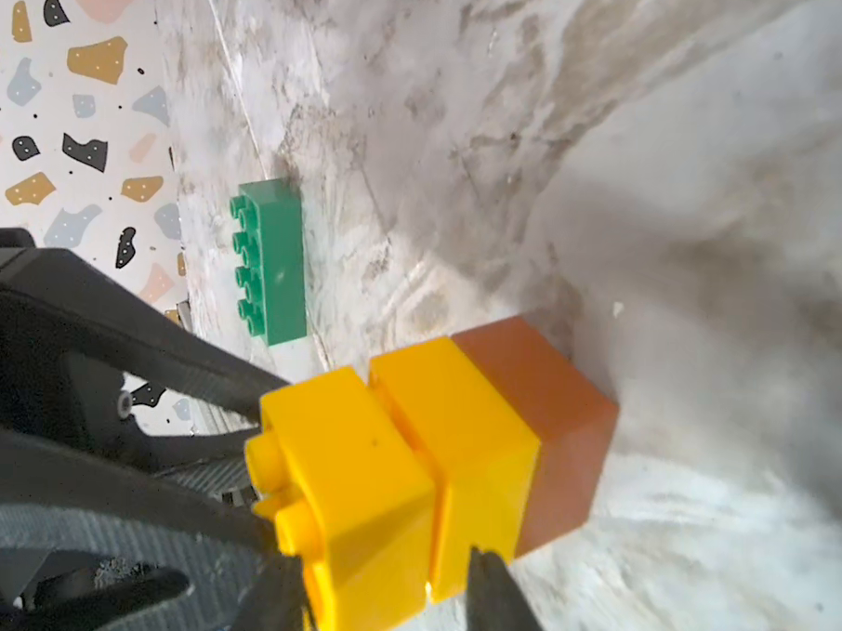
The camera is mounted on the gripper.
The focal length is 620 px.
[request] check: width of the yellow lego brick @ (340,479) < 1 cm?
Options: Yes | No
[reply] No
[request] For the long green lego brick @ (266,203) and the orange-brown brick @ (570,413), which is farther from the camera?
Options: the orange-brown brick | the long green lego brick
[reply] the long green lego brick
